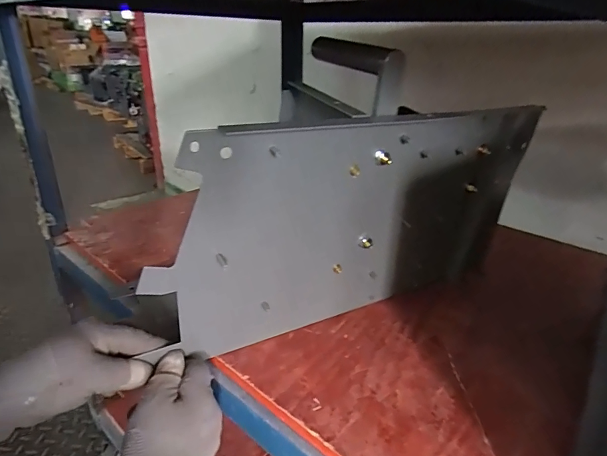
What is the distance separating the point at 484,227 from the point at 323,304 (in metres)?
0.263

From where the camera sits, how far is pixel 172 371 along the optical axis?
0.378m

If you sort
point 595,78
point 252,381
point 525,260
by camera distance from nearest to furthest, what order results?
point 252,381 < point 525,260 < point 595,78

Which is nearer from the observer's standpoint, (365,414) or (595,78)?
(365,414)

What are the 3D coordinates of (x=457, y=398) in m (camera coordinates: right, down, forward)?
(0.149, 0.165, 0.396)

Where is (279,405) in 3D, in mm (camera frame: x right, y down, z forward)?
(-22, 168, 388)

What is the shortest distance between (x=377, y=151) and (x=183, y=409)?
0.296 metres

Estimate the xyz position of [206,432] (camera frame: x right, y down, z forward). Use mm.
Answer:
(-85, 179, 358)

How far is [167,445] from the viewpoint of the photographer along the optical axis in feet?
1.082

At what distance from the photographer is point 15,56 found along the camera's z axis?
24.98 inches

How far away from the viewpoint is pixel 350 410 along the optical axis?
1.249 feet

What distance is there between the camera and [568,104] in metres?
0.857

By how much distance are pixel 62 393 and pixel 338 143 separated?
0.313 metres

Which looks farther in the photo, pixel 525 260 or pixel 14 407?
pixel 525 260

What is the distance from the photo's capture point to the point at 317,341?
0.465m

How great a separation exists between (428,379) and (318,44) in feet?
1.255

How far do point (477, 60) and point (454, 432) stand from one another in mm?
801

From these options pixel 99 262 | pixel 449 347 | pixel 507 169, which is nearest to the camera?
pixel 449 347

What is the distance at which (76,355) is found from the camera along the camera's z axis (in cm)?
34.2

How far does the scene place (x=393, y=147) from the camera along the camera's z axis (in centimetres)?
41.4

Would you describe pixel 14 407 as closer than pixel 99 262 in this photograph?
Yes

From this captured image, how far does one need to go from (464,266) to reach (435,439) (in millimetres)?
290

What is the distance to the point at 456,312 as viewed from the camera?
20.46 inches
